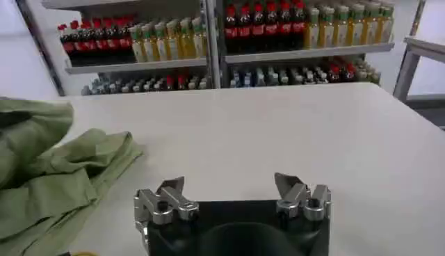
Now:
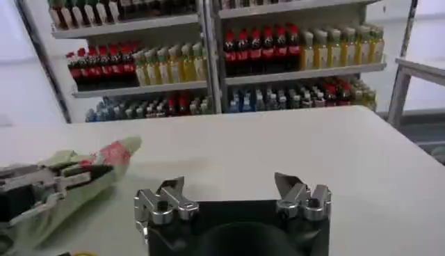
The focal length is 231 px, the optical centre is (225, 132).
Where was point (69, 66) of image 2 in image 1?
[62, 39]
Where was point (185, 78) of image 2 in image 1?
[183, 55]
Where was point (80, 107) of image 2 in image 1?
[74, 84]
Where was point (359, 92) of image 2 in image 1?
[364, 73]
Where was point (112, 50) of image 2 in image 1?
[107, 23]
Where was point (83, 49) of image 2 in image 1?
[76, 22]
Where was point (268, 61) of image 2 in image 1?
[271, 38]
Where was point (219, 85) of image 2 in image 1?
[219, 63]
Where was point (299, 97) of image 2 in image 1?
[301, 78]
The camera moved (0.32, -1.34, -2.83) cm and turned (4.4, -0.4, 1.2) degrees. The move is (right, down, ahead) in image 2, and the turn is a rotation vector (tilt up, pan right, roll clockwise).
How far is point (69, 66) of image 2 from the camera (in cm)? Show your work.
Same point in image 1: (62, 39)
Lens distortion: small
With the camera's turn undone = (62, 39) rotated by (-4.4, 0.4, -1.2) degrees = (67, 63)
Parallax in y = 63 - 66 = -3 px, too small to triangulate
Depth ≈ 139.7 cm
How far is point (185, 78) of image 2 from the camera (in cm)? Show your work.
Same point in image 1: (183, 55)
Lens distortion: small
With the camera's turn undone = (183, 55) rotated by (-4.4, 0.4, -1.2) degrees = (184, 75)
Parallax in y = 75 - 78 = -3 px, too small to triangulate
Depth ≈ 139.0 cm
